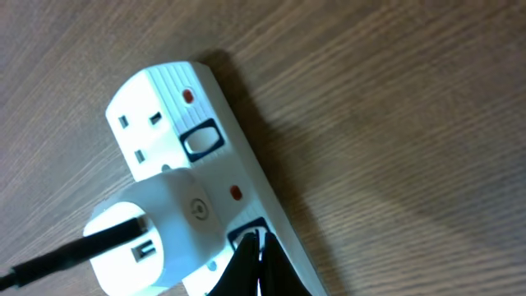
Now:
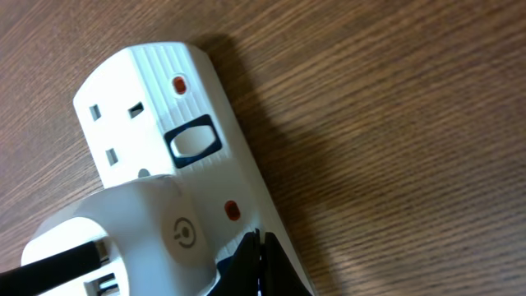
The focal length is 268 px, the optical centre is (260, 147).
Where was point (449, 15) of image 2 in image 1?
[397, 25]
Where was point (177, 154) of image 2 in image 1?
[190, 151]
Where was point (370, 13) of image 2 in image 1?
[335, 26]
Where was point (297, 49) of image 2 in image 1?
[280, 59]
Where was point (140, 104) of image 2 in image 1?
[158, 113]
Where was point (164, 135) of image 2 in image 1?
[179, 136]
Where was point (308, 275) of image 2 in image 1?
[302, 242]
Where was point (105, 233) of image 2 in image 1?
[143, 212]
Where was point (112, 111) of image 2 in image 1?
[136, 120]
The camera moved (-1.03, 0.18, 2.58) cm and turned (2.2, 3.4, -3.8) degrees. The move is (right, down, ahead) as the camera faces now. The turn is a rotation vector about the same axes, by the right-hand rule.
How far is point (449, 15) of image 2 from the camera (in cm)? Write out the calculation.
Same point in image 1: (397, 25)
Lens distortion: small
Without the rotation = (397, 25) rotated by (-2.2, -3.4, 3.8) degrees = (383, 49)
Disparity in x = 383 - 449 = -66 px
Pixels from centre = 383 - 260 = 123 px
Depth = (focal length * move right - pixels from centre * move ahead) / disparity = (268 * (-1.03) - 123 * 2.58) / (-66) = (-276.04 - 317.34) / (-66) = -593.38 / (-66) = 9.0 cm
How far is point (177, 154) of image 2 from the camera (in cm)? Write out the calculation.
Same point in image 1: (190, 151)
Lens distortion: small
Without the rotation = (190, 151) rotated by (-2.2, -3.4, 3.8) degrees = (172, 156)
Disparity in x = 172 - 177 = -5 px, too small to triangulate
Estimated depth: about 10.5 cm
